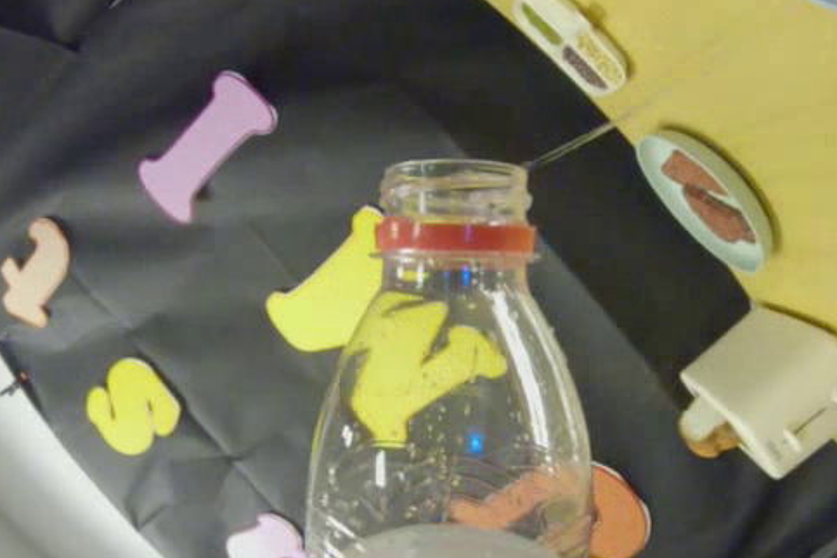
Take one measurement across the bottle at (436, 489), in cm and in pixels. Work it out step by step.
Actual size ≈ 5.1 cm
Edge pixels: (309, 484), (590, 497)
Size in the image = √((590 − 309)² + (497 − 484)²) = 281 px
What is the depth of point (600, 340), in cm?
82.7
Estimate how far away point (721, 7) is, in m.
0.28
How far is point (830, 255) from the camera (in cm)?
43.9
